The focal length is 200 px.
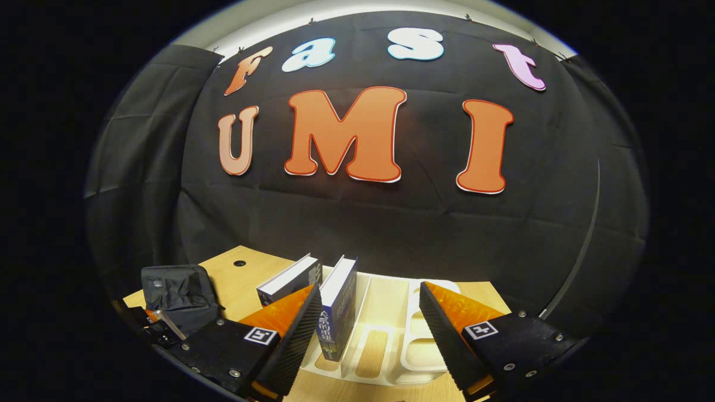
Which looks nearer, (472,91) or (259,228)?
(472,91)

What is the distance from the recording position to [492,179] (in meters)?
0.428

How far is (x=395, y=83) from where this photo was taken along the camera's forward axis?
44.3 cm

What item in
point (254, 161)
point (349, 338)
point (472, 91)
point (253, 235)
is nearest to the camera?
point (349, 338)

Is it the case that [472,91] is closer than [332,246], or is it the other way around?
[472,91]

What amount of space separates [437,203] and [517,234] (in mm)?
312

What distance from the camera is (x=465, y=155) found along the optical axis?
0.436m

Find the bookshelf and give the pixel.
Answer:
(398,346)

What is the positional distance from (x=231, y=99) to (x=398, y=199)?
2.838 ft

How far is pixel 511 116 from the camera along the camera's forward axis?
371 mm

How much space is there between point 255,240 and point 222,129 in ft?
1.913

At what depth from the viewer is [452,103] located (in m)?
0.414

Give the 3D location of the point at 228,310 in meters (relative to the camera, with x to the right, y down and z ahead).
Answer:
(-0.360, 0.334, 0.353)

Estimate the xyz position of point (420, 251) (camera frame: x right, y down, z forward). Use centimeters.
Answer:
(19.2, 17.5, 54.7)

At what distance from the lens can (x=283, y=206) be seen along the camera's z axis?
0.640 meters

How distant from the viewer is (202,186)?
750 millimetres

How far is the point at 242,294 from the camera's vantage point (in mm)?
445

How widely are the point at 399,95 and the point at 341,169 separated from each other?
29.3 cm

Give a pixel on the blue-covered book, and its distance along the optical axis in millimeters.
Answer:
(338,310), 232 millimeters
